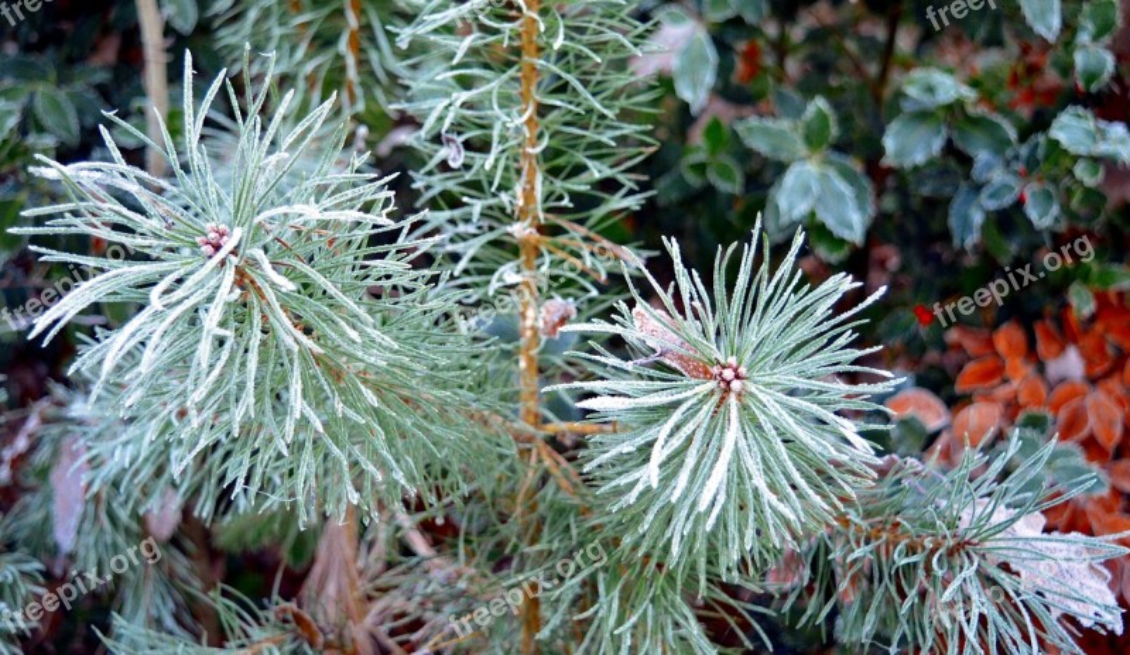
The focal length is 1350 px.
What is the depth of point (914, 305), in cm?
66.8
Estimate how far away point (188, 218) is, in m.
0.391
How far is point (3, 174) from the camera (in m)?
0.683
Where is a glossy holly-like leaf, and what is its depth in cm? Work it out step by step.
Location: (697, 71)
Opposite edges: (692, 112), (701, 28)
Apparent size = √((701 - 692)² + (112 - 28)²) = 84 px
Real size ≈ 3.9 cm
Distance from the camera = focal length × real size / apparent size = 1350 × 3.9 / 84 = 62.7 cm
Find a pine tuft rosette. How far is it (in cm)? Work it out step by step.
Location: (729, 411)
Opposite edges: (656, 555), (800, 233)
Apparent size = √((800 - 656)² + (555 - 233)²) = 353 px
Real size ≈ 10.5 cm
Distance from the camera = focal length × real size / apparent size = 1350 × 10.5 / 353 = 40.2 cm
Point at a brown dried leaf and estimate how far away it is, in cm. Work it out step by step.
Location: (68, 493)
Opposite edges: (64, 554), (72, 439)
Apparent size = √((72 - 64)² + (554 - 439)²) = 115 px
Real size ≈ 5.2 cm
Distance from the camera = focal length × real size / apparent size = 1350 × 5.2 / 115 = 61.0 cm
